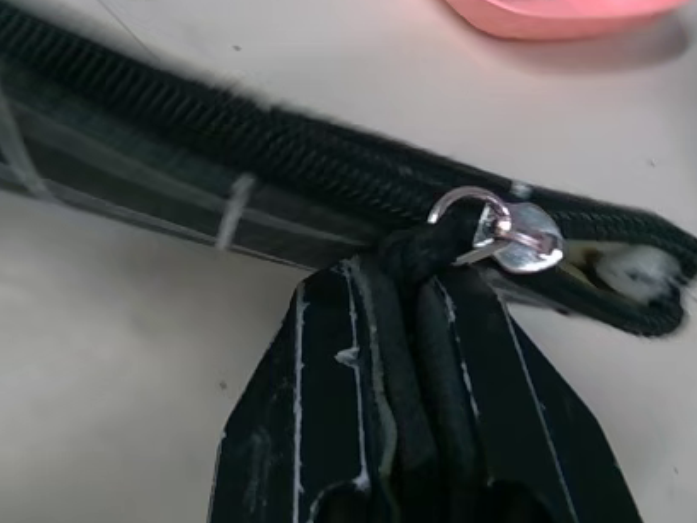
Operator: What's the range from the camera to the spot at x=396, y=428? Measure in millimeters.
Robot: 64 millimeters
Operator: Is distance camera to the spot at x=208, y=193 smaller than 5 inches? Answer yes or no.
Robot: yes
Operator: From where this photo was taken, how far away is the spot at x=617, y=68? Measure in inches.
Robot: 12.6 inches
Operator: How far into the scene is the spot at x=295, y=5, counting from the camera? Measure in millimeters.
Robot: 286 millimeters
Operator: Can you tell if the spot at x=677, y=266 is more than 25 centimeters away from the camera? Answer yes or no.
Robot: no
